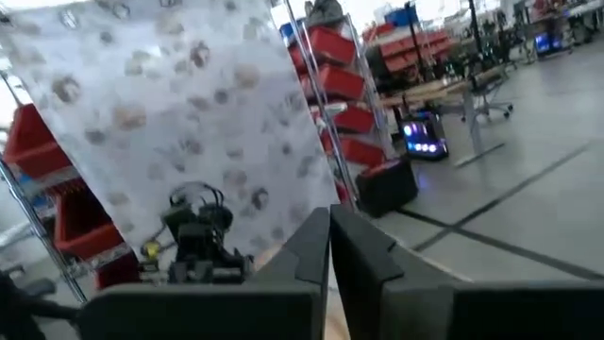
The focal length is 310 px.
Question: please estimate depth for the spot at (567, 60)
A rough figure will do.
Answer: 5.3 meters

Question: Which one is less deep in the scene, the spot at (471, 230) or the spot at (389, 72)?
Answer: the spot at (471, 230)

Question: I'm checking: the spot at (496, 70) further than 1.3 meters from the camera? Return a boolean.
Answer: true

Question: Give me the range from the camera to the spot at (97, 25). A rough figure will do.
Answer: 1.0 meters

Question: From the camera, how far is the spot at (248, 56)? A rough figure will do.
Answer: 1.3 meters

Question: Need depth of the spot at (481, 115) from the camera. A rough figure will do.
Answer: 4.5 meters

